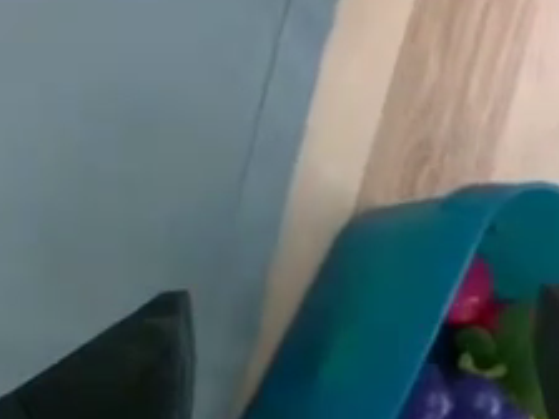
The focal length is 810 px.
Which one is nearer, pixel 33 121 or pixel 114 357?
pixel 114 357

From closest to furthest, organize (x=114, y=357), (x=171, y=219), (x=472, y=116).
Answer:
(x=114, y=357) → (x=171, y=219) → (x=472, y=116)

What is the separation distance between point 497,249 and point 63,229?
119 mm

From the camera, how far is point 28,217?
19.4 centimetres

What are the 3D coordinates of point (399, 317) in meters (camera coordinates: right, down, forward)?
(0.028, 0.025, 0.188)

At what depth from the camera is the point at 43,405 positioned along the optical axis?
7.3 centimetres

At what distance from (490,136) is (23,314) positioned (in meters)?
0.153

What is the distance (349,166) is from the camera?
0.775 feet

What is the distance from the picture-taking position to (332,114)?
23.2 cm

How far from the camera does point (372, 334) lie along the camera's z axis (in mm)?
193

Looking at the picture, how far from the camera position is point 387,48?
0.240 meters

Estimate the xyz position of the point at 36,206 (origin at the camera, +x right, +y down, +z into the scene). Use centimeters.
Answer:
(-5.8, -0.1, 19.5)

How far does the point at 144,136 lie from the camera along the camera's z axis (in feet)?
0.677

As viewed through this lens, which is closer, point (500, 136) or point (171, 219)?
point (171, 219)

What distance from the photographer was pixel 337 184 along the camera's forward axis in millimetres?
235

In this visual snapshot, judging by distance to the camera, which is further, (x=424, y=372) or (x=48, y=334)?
(x=424, y=372)

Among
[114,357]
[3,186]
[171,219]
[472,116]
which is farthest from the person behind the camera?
[472,116]

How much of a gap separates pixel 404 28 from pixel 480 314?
3.46 inches

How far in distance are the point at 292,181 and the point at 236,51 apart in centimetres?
3.9

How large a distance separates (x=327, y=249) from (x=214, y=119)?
0.166 feet

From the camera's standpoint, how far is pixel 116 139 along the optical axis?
0.203m

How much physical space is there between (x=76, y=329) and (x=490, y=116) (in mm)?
144

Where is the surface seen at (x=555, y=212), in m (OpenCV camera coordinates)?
(0.067, 0.001, 0.196)
